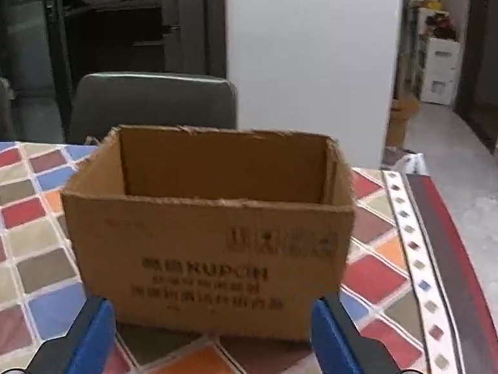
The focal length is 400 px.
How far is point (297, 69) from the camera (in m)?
1.296
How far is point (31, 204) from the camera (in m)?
0.567
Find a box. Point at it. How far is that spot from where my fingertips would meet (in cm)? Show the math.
Where the fingertips would meet: pixel (216, 303), depth ≈ 12.9 cm
Box: pixel (219, 232), depth ≈ 28.7 cm
Ahead = object depth − fingertip depth = 28.7 − 12.9 = 15.8 cm
Right of the fingertips ≈ 0.3 cm
Down from the fingertips ≈ -0.9 cm
Straight-line distance = √(ahead² + right² + down²) = √(15.8² + 0.3² + (-0.9)²) = 15.8 cm
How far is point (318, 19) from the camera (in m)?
1.187
